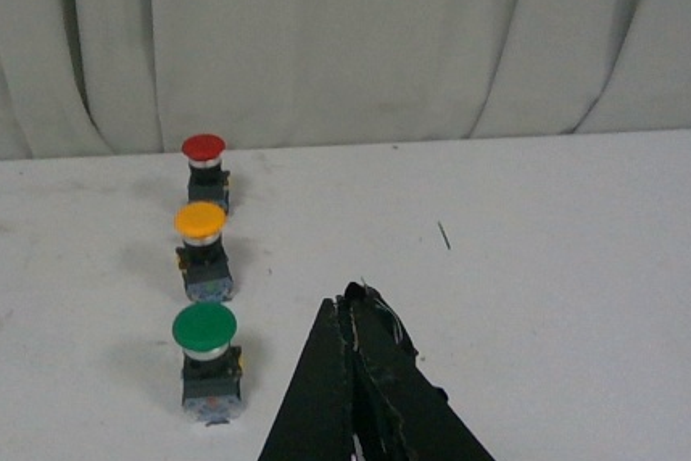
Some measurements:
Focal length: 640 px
**How wide does the hand have to open to take the green button @ <205, 328>? No need to be exact. Answer in a sentence.**
That'd be about 38 millimeters.

**closer to camera: the red-capped button @ <205, 147> or the green button @ <205, 328>? Answer in a sentence.**
The green button is the nearer one.

**What's the distance from my viewpoint to the yellow button @ <202, 220>? No need to be exact. Tell me briefly.**
Depth: 469 millimeters.

